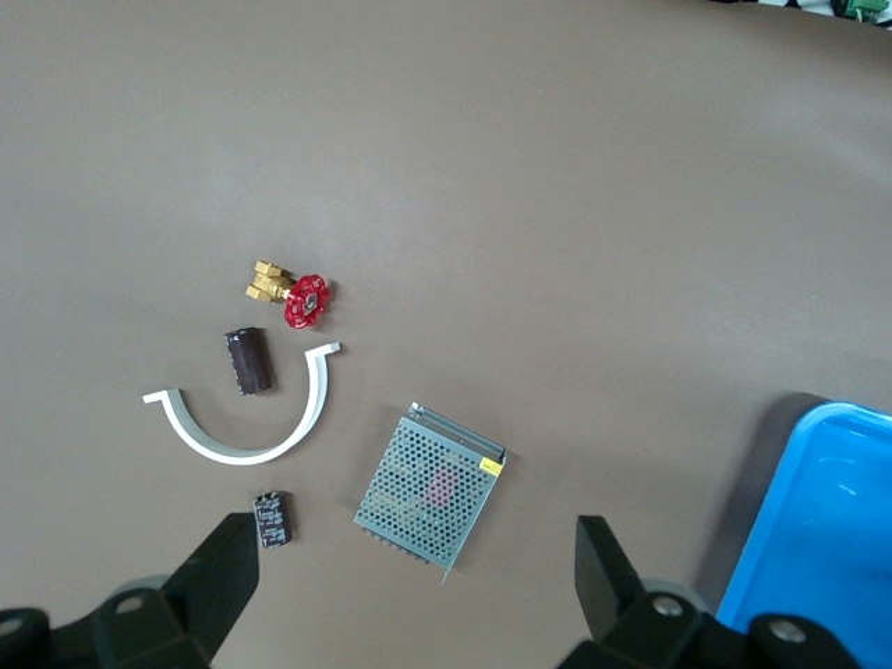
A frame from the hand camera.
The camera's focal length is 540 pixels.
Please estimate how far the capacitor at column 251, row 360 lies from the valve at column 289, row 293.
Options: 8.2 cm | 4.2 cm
8.2 cm
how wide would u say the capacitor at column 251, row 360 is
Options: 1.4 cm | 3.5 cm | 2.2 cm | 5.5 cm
3.5 cm
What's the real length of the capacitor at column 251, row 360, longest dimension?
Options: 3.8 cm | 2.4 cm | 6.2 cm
6.2 cm
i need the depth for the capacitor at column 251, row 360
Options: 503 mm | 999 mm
503 mm
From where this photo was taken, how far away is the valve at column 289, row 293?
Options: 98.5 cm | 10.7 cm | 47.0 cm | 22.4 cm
47.0 cm
